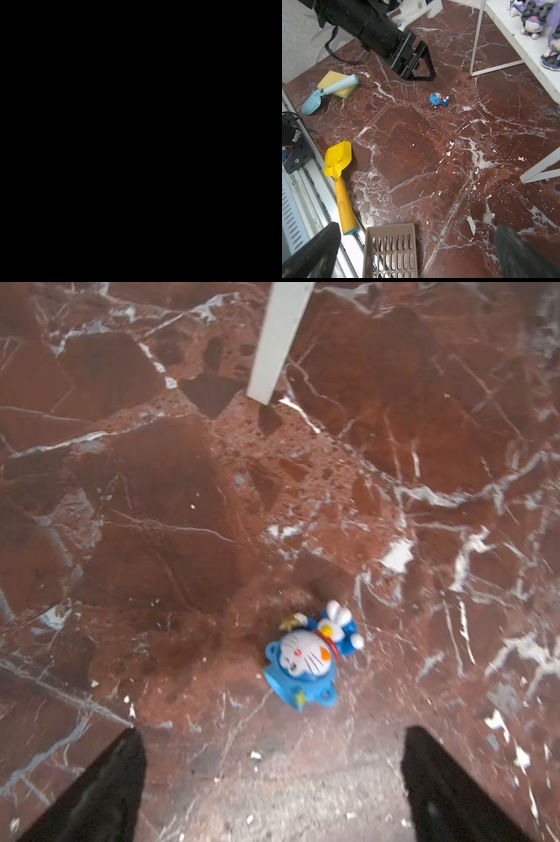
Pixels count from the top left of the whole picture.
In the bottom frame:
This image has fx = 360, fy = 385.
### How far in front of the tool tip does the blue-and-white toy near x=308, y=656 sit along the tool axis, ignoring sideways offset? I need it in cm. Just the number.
5.4

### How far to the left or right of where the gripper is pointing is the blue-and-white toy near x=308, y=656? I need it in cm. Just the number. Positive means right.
1.6

